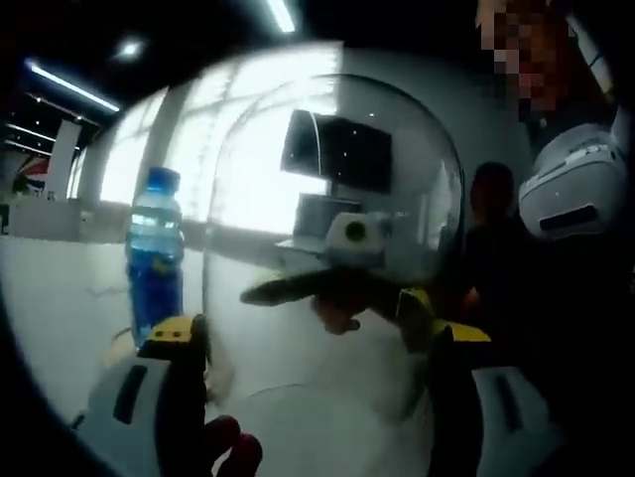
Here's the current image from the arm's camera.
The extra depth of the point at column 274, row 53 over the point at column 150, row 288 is 1.47 m.
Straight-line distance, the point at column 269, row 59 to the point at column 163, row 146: 1.53 m.
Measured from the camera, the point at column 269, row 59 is 1.61 m away.
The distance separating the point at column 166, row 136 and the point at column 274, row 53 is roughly 1.55 m.
